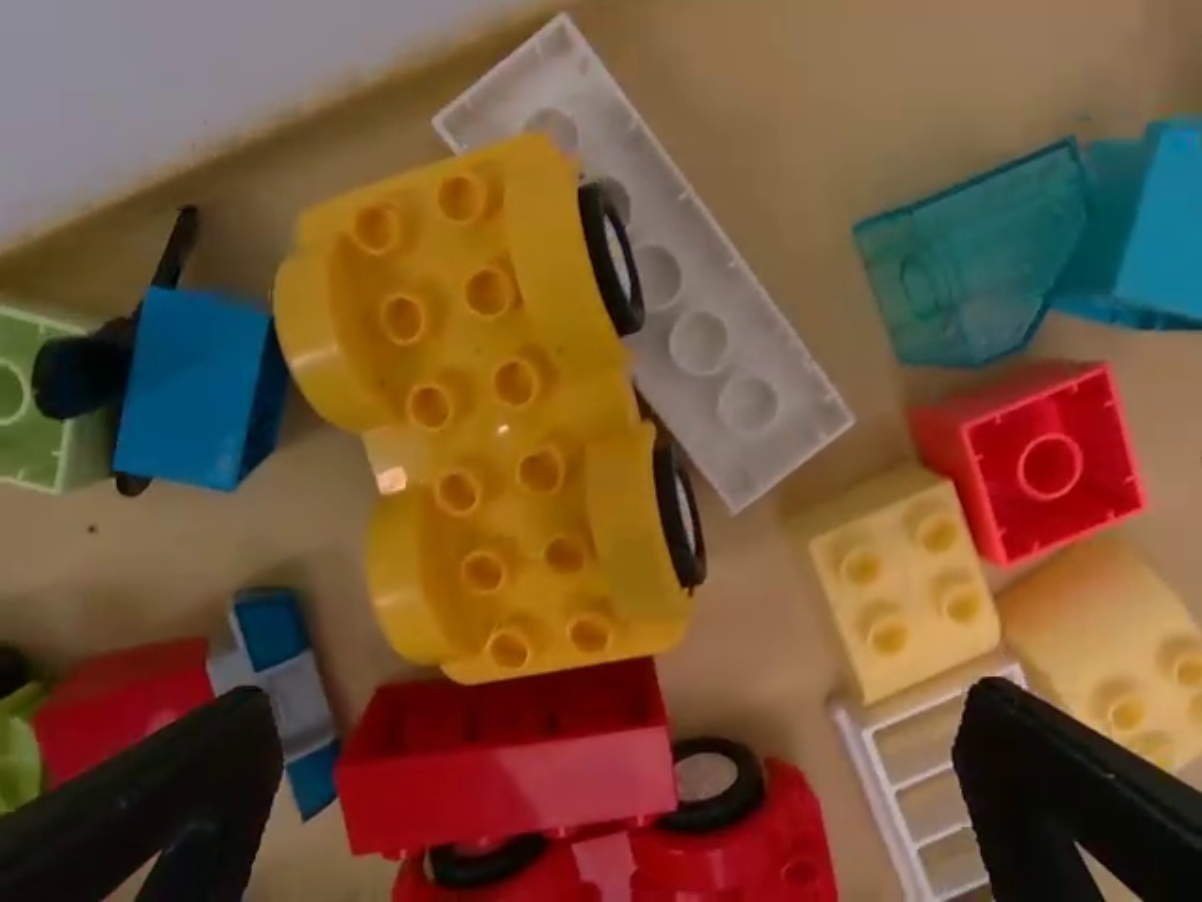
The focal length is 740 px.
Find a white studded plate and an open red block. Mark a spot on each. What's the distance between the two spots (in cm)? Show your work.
White studded plate: pixel (699, 339), depth: about 15.2 cm
Open red block: pixel (506, 762), depth: about 14.1 cm
Gap in the image plane: about 9.2 cm
Depth gap = 15.2 - 14.1 = 1.1 cm
Total distance = sqrt(gap in the image plane^2 + depth gap^2) = sqrt(9.2^2 + 1.1^2) = 9.3 cm
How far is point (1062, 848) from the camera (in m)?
0.080
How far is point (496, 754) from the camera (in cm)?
14.1
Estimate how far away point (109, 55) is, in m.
0.148
